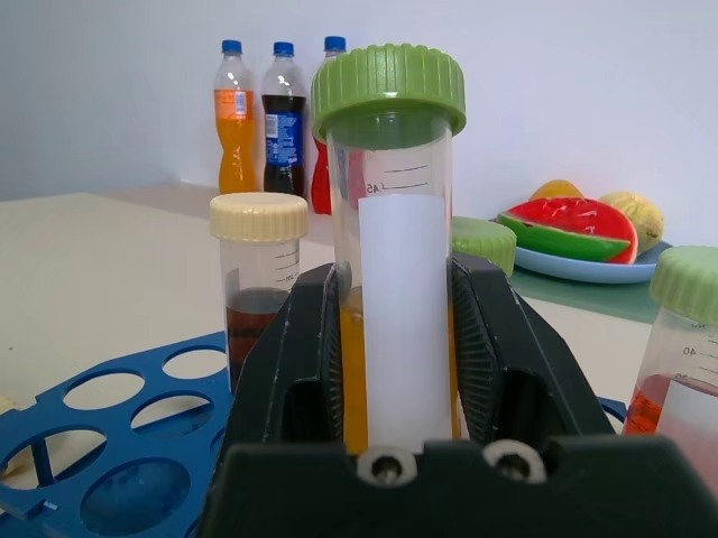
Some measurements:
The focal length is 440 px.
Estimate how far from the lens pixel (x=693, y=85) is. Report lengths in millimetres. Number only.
468

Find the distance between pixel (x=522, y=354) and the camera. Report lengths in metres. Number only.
0.066

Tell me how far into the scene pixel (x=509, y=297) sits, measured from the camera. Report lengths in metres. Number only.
0.080

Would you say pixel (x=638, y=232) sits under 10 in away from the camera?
no

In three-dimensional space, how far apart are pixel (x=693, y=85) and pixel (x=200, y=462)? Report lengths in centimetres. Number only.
58.7

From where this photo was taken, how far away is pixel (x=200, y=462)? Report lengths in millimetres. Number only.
127

